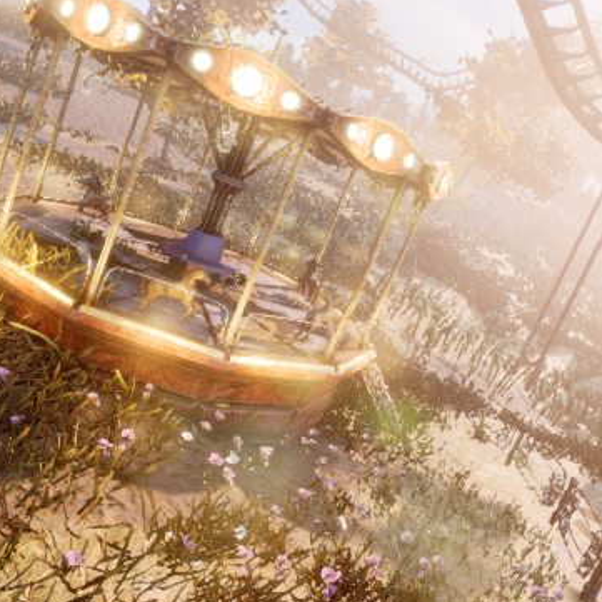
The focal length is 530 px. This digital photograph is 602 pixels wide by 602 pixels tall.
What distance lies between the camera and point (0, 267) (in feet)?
24.9

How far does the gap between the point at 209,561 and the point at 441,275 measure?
25001 mm

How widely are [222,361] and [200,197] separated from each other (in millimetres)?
16785

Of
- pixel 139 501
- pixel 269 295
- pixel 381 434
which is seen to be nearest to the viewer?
pixel 139 501

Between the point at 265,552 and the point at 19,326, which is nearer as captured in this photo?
the point at 265,552

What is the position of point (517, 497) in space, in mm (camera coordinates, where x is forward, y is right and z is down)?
(10226, 4229, 3788)

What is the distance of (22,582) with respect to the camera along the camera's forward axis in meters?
4.24

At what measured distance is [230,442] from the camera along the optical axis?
27.4ft

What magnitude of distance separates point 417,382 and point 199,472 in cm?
874

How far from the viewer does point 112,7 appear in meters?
6.61

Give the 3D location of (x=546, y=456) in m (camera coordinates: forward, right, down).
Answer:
(12.99, 6.11, 3.82)

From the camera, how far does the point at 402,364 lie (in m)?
16.3

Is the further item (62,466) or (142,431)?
(142,431)

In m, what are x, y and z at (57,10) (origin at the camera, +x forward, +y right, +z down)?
(6.98, -3.12, -3.77)

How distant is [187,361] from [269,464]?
6.86 feet

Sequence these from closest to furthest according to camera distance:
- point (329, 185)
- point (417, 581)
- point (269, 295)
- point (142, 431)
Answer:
point (417, 581), point (142, 431), point (269, 295), point (329, 185)

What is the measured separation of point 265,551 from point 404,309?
16.4 meters

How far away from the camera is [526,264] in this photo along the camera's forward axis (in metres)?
40.0

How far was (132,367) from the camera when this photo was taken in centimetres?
782

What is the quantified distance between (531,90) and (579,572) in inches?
1321

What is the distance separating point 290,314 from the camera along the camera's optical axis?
11.4m

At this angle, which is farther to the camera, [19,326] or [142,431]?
[19,326]

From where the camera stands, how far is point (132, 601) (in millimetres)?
4504
